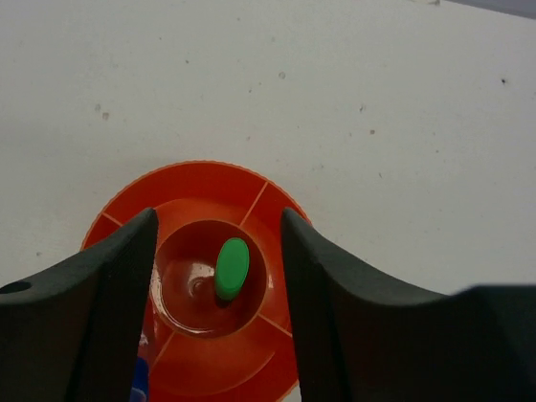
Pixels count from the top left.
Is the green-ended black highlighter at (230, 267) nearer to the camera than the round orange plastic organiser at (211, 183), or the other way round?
the green-ended black highlighter
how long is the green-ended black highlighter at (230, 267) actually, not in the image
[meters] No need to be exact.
about 0.03 m
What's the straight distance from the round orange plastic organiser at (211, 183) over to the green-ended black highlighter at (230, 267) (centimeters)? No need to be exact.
about 8 cm
